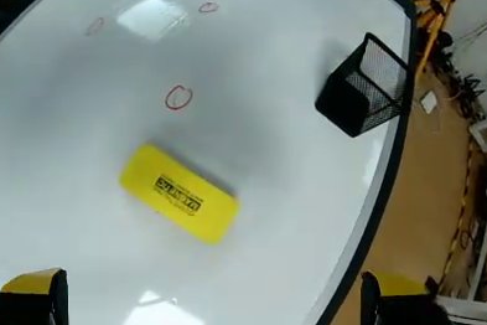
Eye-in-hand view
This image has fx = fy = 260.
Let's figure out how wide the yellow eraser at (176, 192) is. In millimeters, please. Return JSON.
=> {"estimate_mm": 46}
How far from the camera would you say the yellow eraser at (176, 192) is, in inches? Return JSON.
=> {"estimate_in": 9.2}
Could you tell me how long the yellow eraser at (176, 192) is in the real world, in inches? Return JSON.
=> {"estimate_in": 4.3}
